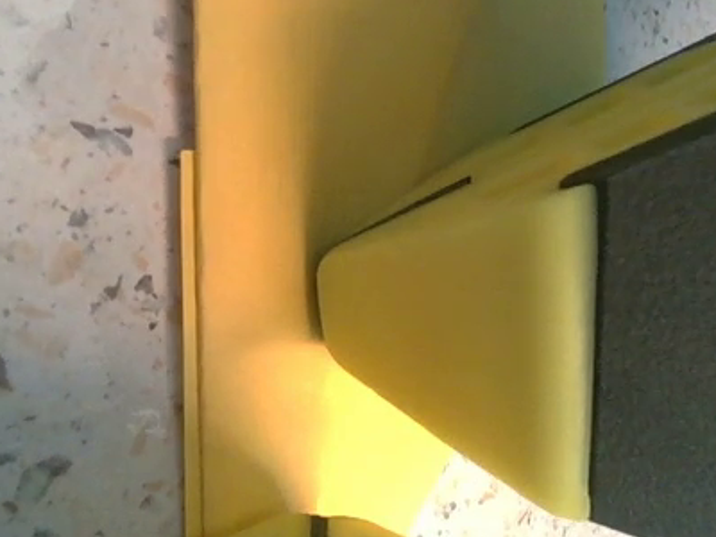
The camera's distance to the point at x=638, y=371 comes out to 6.7 centimetres.
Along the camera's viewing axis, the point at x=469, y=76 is 11.5 centimetres out.
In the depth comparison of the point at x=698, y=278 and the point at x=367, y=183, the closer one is the point at x=698, y=278.
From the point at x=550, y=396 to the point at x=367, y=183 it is 4.2 centimetres.
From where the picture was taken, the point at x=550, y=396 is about 6.9 centimetres away.
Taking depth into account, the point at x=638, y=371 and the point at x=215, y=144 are 5.1 centimetres apart.
